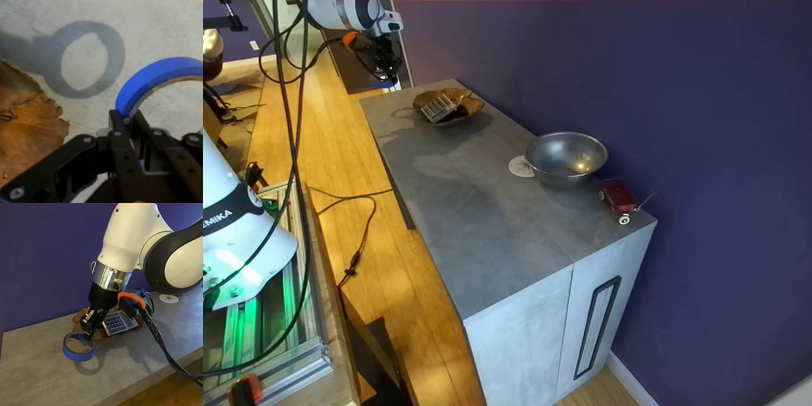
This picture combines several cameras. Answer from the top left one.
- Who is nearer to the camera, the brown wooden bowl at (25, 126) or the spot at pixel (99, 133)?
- The spot at pixel (99, 133).
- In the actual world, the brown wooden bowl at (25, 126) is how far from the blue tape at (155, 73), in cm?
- 19.4 cm.
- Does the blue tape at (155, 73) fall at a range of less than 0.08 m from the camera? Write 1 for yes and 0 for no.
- 0
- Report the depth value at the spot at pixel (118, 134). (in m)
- 0.127 m.
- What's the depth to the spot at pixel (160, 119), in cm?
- 37.3 cm.
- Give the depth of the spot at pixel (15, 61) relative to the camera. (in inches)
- 9.8 in.
